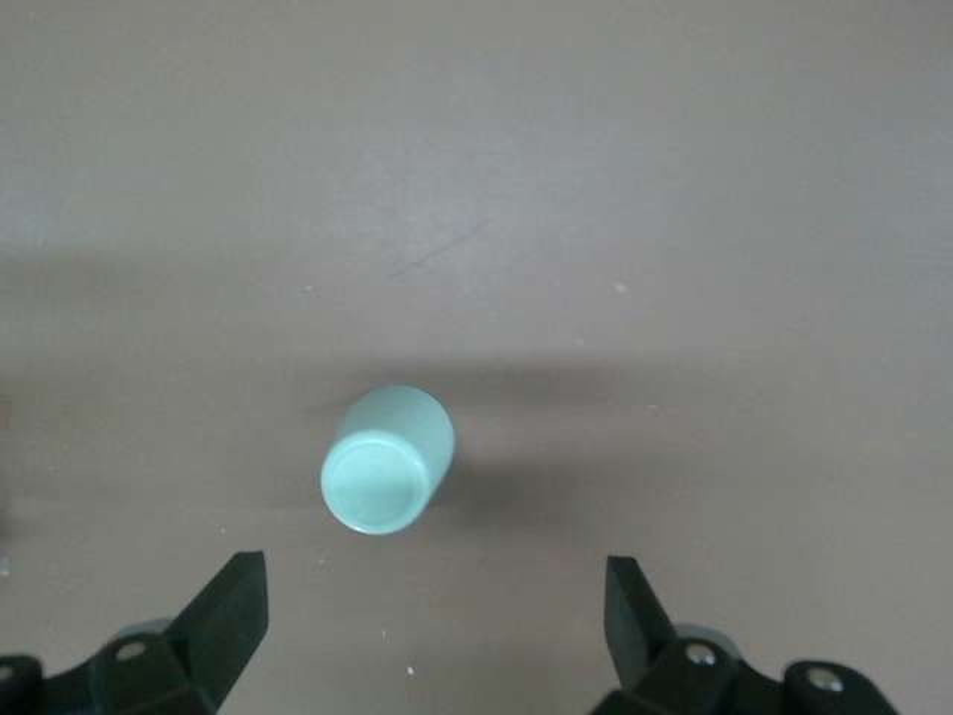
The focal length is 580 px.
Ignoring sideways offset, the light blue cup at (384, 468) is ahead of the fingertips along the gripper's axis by 13 centimetres.
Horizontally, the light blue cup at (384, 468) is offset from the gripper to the left.
